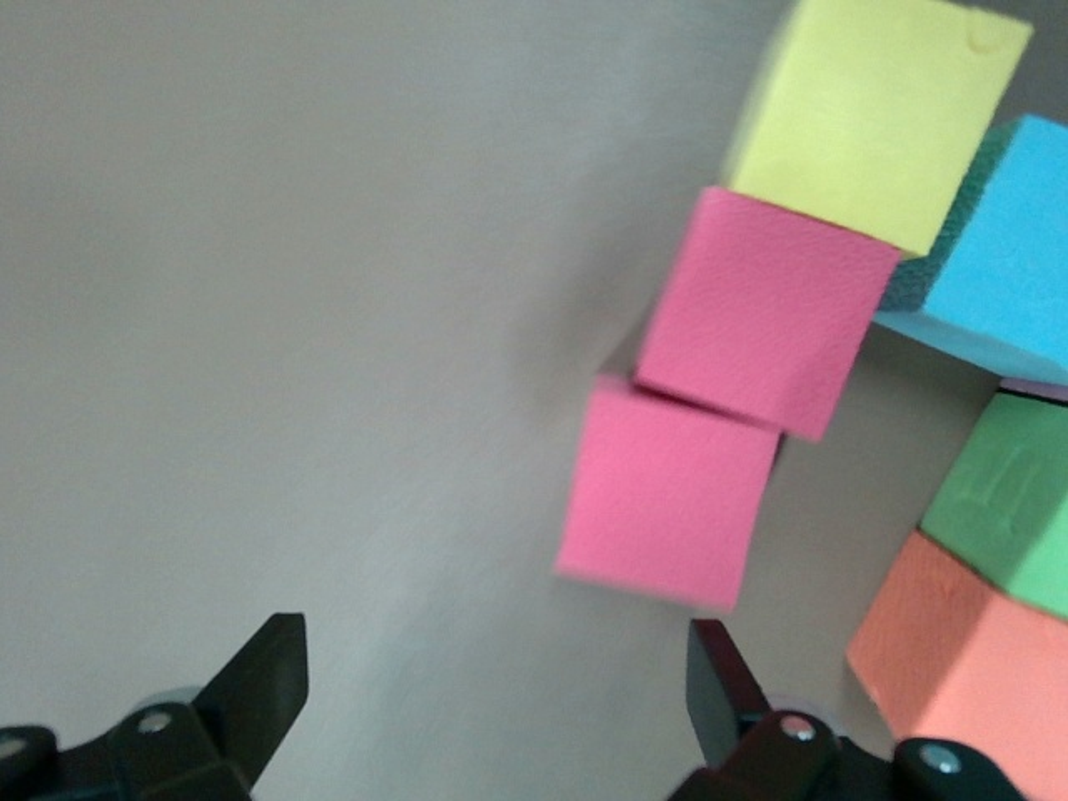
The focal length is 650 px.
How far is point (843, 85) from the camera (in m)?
0.172
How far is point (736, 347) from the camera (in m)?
0.190
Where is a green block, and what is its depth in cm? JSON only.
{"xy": [998, 509], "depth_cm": 21.2}
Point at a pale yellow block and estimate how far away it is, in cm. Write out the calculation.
Pixel: (876, 92)
Edges: (768, 65), (978, 142)
Size in pixels = √((978 - 768)² + (142 - 65)²) = 224 px
Real size ≈ 5.9 cm
Distance from the camera = focal length · real size / size in pixels = 650 · 5.9 / 224 = 17.1 cm
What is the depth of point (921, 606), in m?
0.227
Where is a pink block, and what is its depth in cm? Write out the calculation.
Pixel: (773, 292)
Edges: (734, 412), (799, 216)
Size in pixels = √((799 - 734)² + (412 - 216)²) = 206 px
Real size ≈ 5.8 cm
Distance from the camera = focal length · real size / size in pixels = 650 · 5.8 / 206 = 18.3 cm
